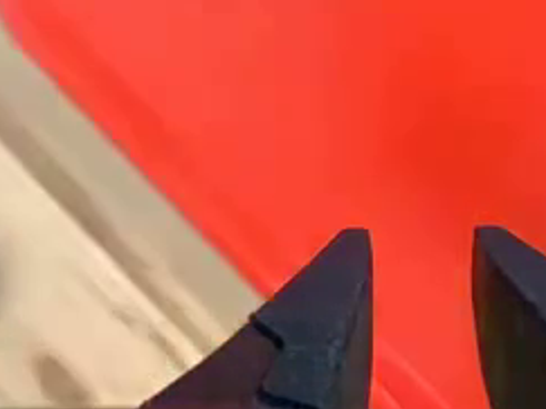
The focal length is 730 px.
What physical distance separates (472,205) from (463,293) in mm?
44

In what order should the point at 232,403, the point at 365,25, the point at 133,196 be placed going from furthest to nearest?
1. the point at 133,196
2. the point at 365,25
3. the point at 232,403

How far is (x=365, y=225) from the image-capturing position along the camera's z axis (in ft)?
1.186

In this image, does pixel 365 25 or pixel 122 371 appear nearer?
pixel 365 25

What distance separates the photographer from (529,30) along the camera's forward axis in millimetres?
336

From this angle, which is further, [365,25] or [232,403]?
[365,25]

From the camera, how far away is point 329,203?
0.363 metres

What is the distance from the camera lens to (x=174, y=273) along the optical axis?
0.382 m

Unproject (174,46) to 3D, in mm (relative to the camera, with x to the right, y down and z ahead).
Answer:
(-48, -79, 364)

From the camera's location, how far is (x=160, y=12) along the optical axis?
36.3 cm

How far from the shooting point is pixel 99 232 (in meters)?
0.385

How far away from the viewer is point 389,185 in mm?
357

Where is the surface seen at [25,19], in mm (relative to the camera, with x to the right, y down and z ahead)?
(-117, -89, 356)

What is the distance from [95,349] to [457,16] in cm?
24.8

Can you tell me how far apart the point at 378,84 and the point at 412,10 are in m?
0.040

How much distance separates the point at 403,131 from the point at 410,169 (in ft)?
0.063

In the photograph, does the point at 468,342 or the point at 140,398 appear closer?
the point at 468,342

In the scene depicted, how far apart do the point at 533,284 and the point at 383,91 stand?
277 mm

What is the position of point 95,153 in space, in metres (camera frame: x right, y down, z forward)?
(-0.088, -0.027, 0.380)

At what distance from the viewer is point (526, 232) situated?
1.145 ft

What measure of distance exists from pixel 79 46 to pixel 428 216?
19.1 cm

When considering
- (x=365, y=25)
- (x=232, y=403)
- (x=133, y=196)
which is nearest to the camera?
(x=232, y=403)

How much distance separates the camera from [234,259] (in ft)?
1.172
